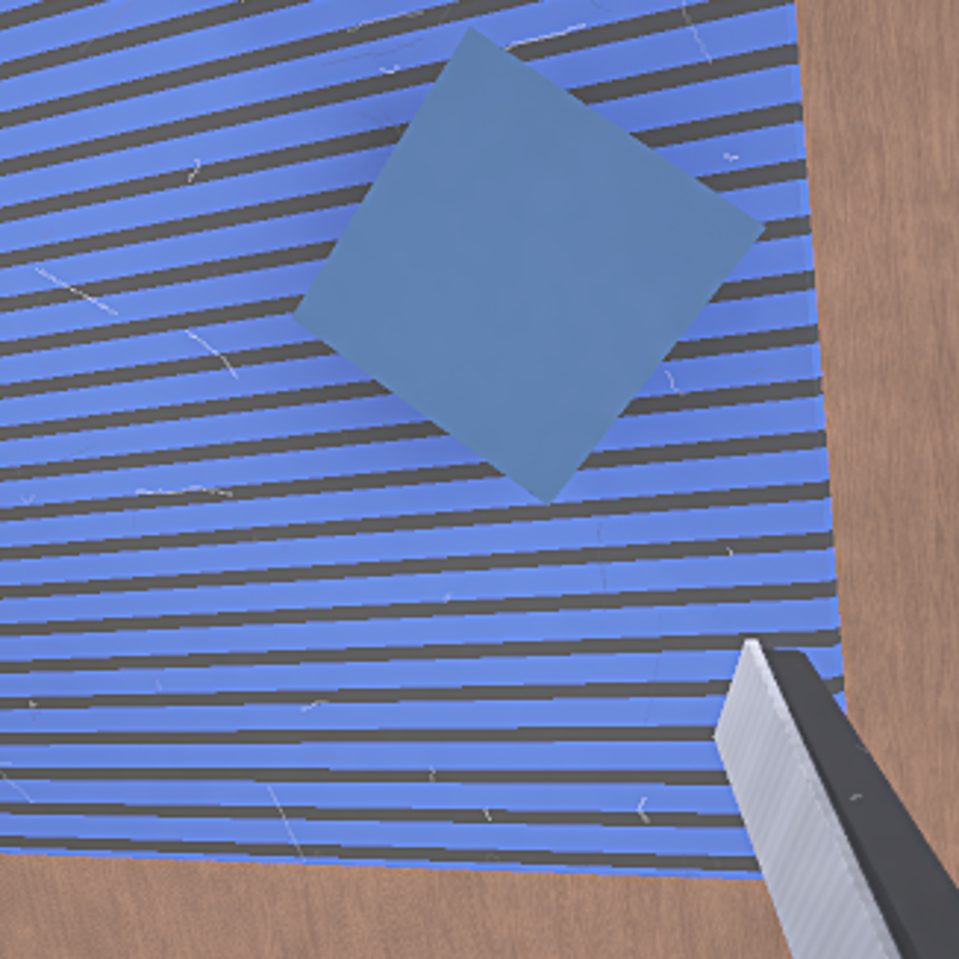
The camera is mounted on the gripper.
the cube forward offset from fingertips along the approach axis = 0.08m
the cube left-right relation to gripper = right
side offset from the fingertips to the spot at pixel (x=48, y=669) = left by 0.10m
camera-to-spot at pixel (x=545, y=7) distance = 0.22m
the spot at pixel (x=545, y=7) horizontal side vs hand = right
